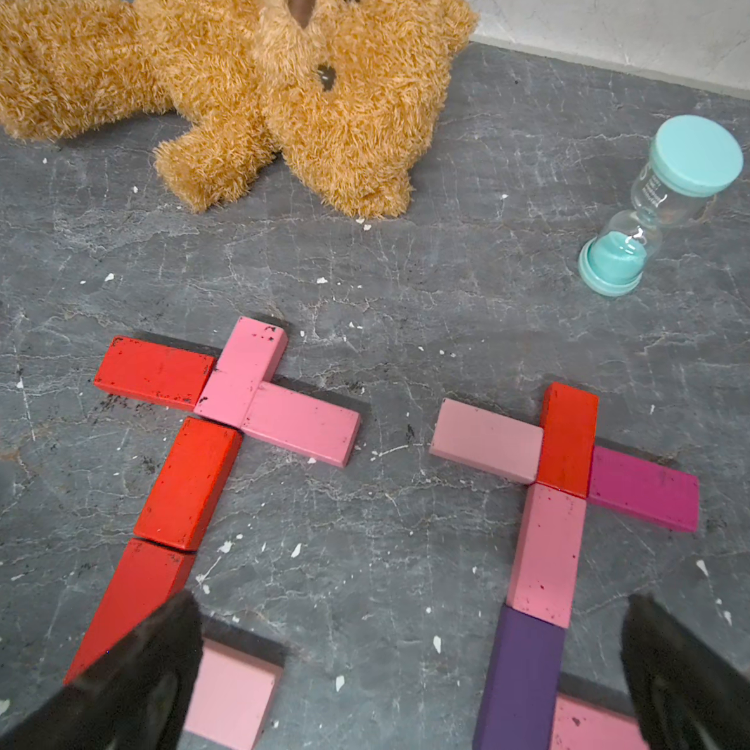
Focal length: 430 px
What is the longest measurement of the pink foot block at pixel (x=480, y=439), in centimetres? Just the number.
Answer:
6.0
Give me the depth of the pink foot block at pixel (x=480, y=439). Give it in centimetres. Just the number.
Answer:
24.0
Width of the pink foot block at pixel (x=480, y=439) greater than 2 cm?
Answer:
yep
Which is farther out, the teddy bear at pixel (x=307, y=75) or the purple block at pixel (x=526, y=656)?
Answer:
teddy bear
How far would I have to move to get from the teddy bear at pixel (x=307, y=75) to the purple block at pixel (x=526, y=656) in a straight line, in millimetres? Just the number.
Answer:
307
